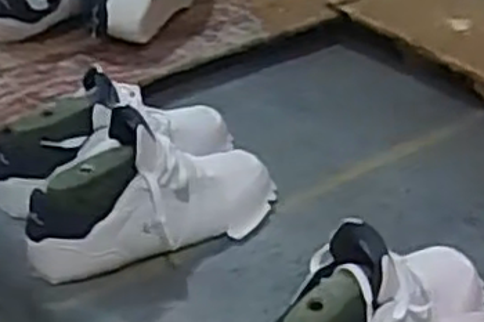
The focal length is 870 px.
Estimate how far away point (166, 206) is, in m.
0.829
